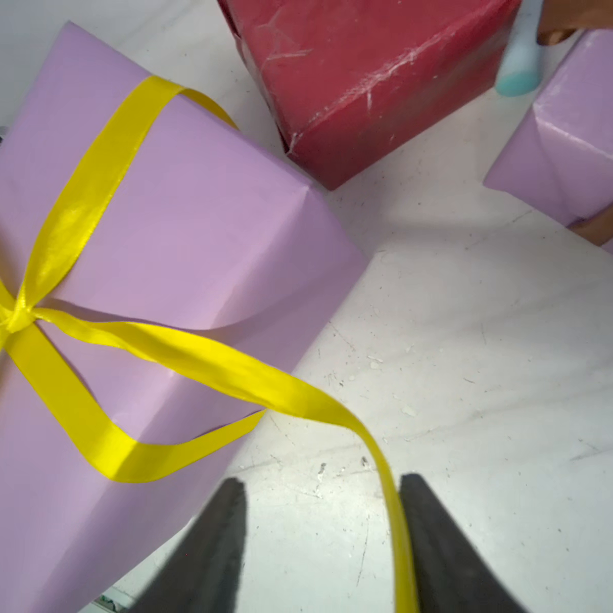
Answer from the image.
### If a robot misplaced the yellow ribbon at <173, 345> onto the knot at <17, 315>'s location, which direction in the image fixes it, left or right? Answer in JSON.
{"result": "right"}

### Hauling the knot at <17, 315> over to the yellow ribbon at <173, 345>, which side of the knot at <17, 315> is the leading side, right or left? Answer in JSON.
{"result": "right"}

